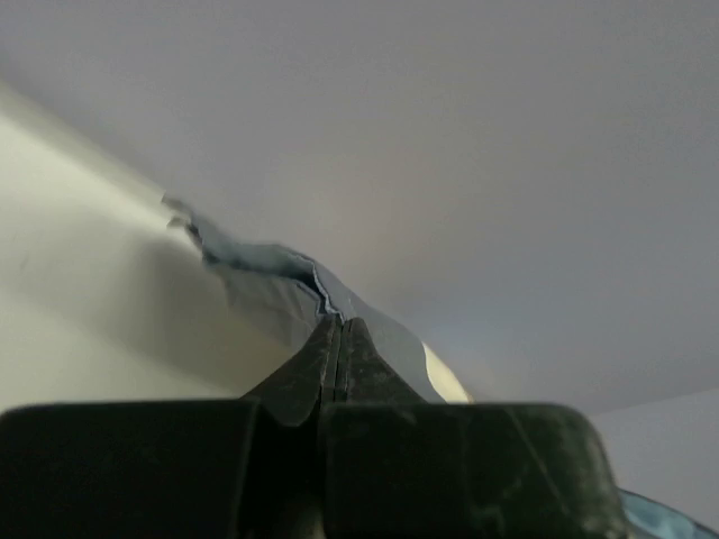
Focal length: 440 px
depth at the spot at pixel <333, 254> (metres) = 0.604
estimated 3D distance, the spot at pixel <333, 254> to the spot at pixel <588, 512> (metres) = 0.580
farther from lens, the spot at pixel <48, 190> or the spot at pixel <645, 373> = spot at pixel <645, 373>
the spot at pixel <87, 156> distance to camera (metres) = 0.496
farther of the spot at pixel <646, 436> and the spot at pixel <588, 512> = spot at pixel <646, 436>
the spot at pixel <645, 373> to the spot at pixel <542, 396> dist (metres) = 0.187
